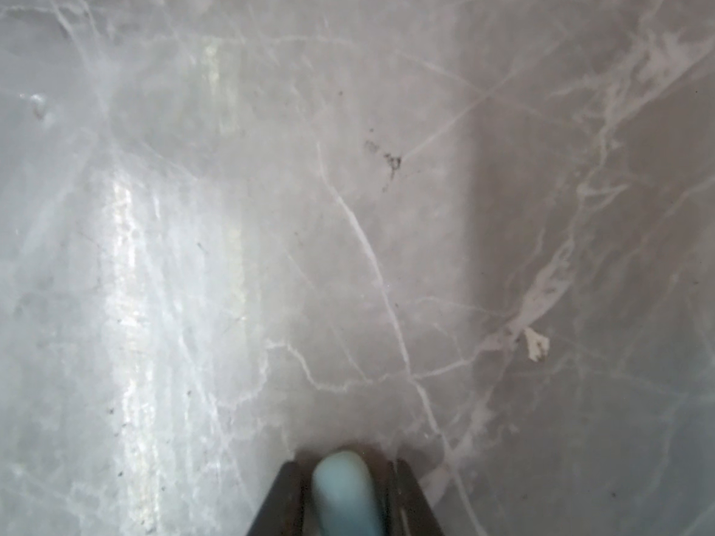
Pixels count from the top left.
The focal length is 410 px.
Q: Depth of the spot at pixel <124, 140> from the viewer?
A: Close to 9.0 centimeters.
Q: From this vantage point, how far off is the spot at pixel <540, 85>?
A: It's about 9.5 centimeters away.
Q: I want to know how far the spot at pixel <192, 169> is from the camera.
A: Roughly 9.2 centimeters.
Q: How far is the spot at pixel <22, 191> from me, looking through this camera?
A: The depth is 9.0 centimeters.
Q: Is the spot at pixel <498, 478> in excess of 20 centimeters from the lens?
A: no
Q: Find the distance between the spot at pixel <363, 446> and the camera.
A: The spot at pixel <363, 446> sits about 10.0 centimeters away.
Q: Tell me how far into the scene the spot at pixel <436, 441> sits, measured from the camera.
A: Estimated at 10.1 centimeters.
